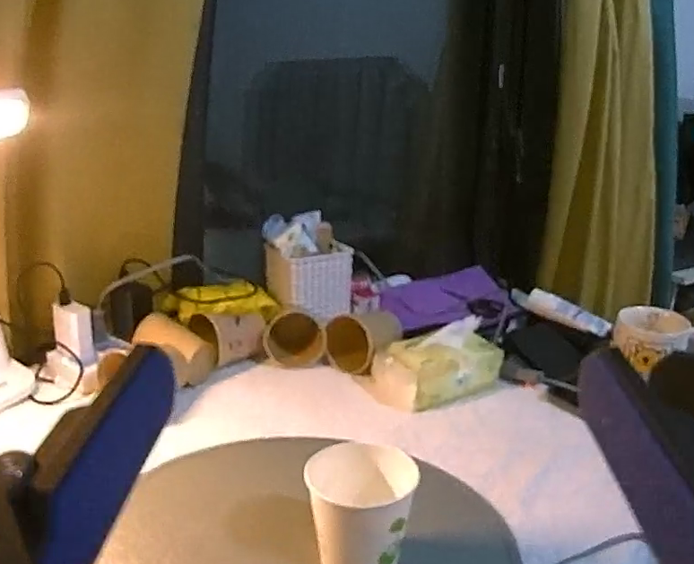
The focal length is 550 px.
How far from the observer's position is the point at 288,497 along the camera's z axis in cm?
42.5

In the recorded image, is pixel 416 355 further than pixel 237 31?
No

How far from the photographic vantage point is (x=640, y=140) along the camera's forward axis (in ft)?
3.76

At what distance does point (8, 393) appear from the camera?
488mm

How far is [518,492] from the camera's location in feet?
1.43

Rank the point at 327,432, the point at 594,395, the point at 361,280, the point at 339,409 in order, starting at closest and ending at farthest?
1. the point at 594,395
2. the point at 327,432
3. the point at 339,409
4. the point at 361,280

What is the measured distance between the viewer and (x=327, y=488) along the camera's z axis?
35.2 centimetres

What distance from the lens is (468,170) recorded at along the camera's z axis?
131.7cm

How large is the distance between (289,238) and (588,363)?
2.108 ft

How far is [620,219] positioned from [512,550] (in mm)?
1037

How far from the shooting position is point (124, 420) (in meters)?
0.10

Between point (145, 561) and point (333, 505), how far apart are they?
0.15 m

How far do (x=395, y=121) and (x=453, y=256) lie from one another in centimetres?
41.5

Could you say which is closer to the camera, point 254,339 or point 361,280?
point 254,339

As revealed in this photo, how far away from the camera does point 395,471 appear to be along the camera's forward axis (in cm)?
35.8

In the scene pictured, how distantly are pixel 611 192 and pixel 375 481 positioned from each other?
41.87 inches

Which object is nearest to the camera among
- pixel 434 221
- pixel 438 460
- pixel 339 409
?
pixel 438 460

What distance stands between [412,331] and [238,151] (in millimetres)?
377

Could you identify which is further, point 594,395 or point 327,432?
point 327,432

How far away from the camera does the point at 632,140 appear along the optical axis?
1.15 meters

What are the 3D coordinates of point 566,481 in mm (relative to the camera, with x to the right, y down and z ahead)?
(193, 185, 445)

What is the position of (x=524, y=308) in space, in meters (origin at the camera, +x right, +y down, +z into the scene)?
(0.258, 0.042, 0.772)

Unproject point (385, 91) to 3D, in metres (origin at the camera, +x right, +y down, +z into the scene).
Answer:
(0.076, -0.381, 1.058)
